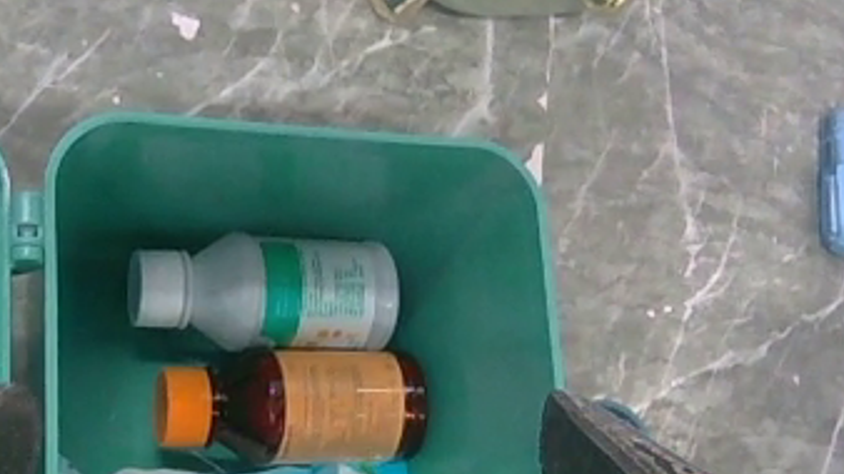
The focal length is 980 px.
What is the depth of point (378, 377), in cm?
36.9
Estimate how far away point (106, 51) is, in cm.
40.9
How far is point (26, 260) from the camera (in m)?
0.253
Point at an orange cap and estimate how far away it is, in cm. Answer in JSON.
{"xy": [186, 400], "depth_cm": 34.7}
